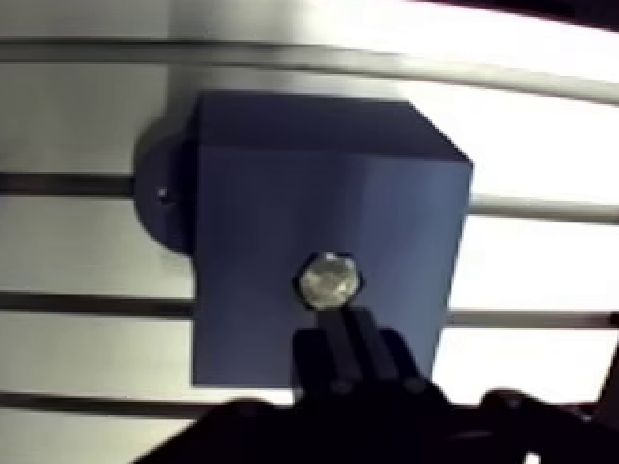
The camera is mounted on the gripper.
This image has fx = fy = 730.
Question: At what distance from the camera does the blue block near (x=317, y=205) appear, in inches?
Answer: 7.6 inches

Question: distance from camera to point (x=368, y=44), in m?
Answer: 0.247 meters

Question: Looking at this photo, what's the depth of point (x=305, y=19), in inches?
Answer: 9.5 inches

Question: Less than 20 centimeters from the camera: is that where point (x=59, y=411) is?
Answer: Nope

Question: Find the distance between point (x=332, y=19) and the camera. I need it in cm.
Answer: 24.2 centimeters

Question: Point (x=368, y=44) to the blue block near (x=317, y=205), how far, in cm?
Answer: 8.2 centimeters

